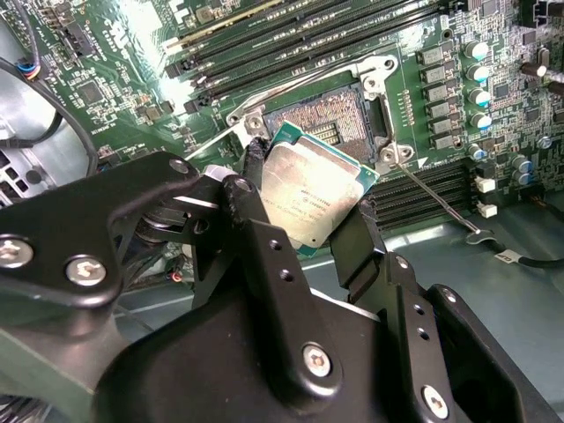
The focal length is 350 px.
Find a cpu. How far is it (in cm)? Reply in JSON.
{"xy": [313, 189], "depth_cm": 14.5}
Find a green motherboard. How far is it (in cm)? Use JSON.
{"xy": [133, 53], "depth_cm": 19.2}
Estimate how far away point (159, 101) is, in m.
0.21
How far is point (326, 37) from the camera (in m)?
0.18
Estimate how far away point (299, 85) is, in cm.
19.7
